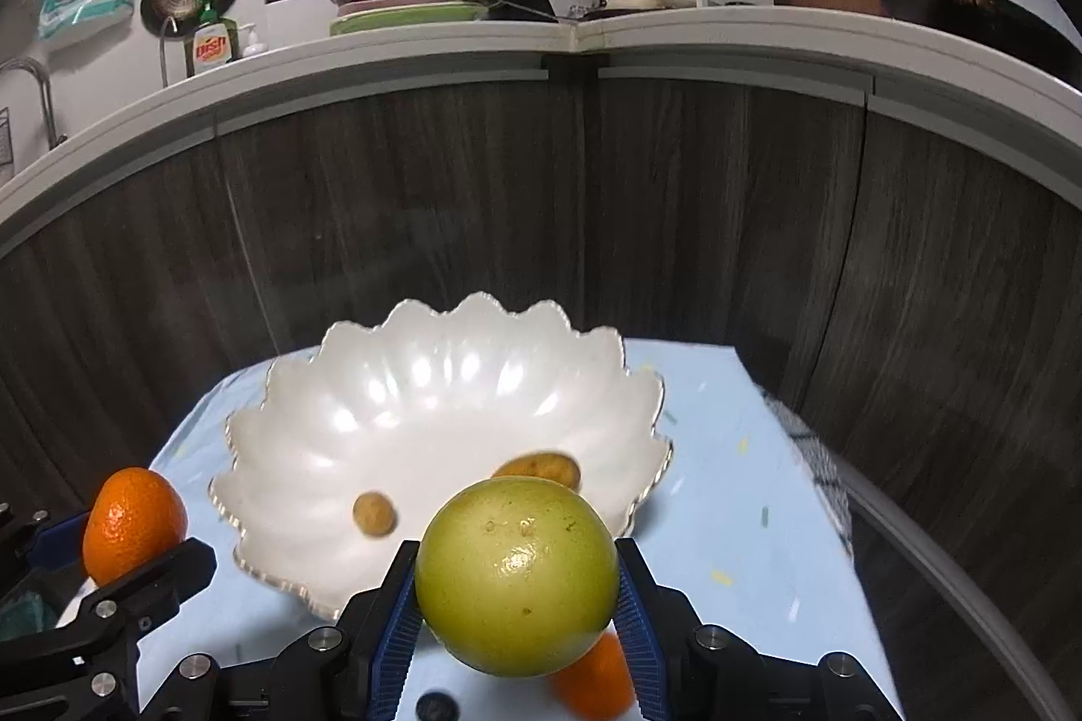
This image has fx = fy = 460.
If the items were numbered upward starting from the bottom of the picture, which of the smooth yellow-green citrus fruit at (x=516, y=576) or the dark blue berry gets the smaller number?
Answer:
the dark blue berry
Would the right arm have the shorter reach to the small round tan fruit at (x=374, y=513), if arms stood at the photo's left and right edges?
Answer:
no
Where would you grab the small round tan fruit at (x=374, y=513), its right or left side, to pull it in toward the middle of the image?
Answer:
right
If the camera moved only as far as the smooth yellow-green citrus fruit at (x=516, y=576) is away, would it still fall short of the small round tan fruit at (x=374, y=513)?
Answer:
yes
